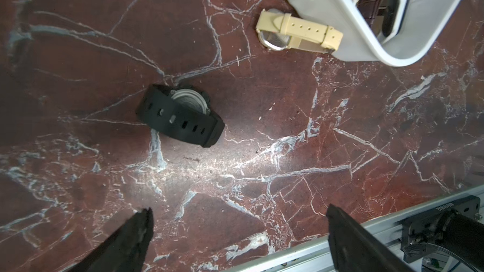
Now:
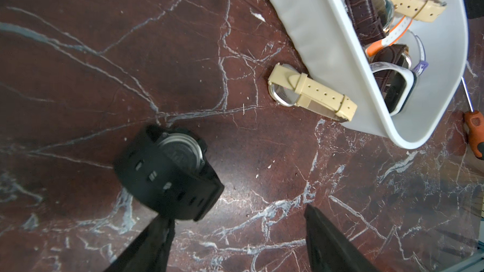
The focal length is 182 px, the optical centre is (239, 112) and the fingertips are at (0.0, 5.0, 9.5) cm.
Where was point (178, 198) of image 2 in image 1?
[183, 126]
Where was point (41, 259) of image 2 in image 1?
[109, 191]
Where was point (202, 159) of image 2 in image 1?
[207, 108]
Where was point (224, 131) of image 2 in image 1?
[224, 83]
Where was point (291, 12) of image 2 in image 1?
out of view
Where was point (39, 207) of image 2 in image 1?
[98, 157]
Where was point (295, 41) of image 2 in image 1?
out of view
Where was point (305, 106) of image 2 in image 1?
[297, 47]
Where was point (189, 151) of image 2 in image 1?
[194, 101]
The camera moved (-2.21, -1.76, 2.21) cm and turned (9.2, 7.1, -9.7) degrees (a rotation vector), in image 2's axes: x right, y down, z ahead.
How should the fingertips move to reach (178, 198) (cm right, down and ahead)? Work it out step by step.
In image 1: (183, 126)
Lens distortion: small, but non-square pixels can throw off triangulation
Estimated depth ≈ 8.1 cm
Right of the camera ≈ -2.7 cm
Down from the camera ≈ 3.6 cm
Offset = (right, down, depth) - fingertips = (-2.7, 3.6, 8.1) - (0.0, 5.0, 9.5) = (-2.7, -1.4, -1.4) cm
Is that point where the fingertips would close? no
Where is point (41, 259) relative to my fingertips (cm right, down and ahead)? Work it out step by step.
In image 1: (109, 191)
Lens distortion: small
With the camera's turn undone = (109, 191) rotated by (-9.2, -7.1, 9.7) degrees = (41, 210)
Disparity in y = 210 - 259 = -49 px
Pixels from centre = 210 - 112 = 98 px
Depth = (focal length · move down - pixels from centre · move ahead) / disparity = (182 · (-1.76) - 98 · 2.21) / (-49) = (-320.32 - 216.58) / (-49) = -536.9 / (-49) = 11.0 cm
Right of the camera ≈ -12.0 cm
Down from the camera ≈ 8.4 cm
Offset = (right, down, depth) - fingertips = (-12.0, 8.4, 11.0) - (0.0, 5.0, 9.5) = (-12.0, 3.4, 1.5) cm
Is that point where the fingertips would close? no
